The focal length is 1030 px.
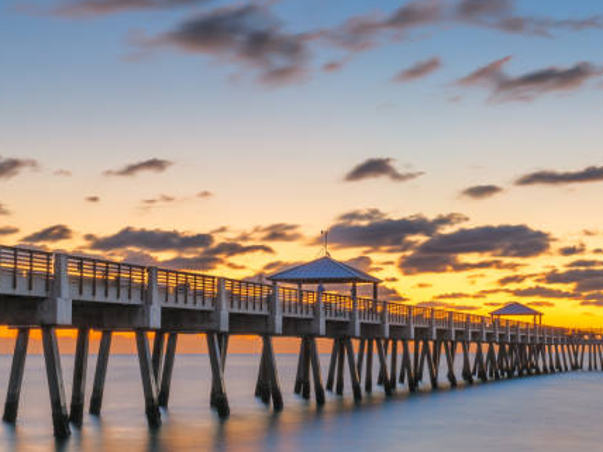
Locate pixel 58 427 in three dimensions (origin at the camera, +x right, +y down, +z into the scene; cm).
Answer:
(-751, 623, 3191)

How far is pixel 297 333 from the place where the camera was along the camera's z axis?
4919 cm

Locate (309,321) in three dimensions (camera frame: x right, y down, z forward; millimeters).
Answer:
(376, 4643, 50069)

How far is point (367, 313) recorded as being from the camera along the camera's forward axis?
5767 cm

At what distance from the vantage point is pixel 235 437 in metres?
36.0

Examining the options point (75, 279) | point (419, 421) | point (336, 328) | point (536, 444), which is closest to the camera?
point (75, 279)

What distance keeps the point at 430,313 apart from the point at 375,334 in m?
11.7

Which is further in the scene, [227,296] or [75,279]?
[227,296]

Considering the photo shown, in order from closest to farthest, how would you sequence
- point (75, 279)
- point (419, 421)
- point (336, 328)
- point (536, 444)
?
point (75, 279) < point (536, 444) < point (419, 421) < point (336, 328)

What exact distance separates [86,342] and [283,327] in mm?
13055

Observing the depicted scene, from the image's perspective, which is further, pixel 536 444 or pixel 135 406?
pixel 135 406

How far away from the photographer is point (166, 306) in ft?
117

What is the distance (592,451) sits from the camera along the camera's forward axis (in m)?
35.4

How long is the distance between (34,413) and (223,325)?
13765 millimetres

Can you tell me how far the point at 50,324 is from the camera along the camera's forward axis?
2960 cm

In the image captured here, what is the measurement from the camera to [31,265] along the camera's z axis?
2895 centimetres

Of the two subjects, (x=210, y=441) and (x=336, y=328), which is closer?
(x=210, y=441)

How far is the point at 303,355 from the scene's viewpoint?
59.6 m

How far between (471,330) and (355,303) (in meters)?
26.6

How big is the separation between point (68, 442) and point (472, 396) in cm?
3771

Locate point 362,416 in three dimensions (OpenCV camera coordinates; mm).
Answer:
(2741, 8508, 46178)

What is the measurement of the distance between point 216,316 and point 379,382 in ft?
122

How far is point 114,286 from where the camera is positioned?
108ft
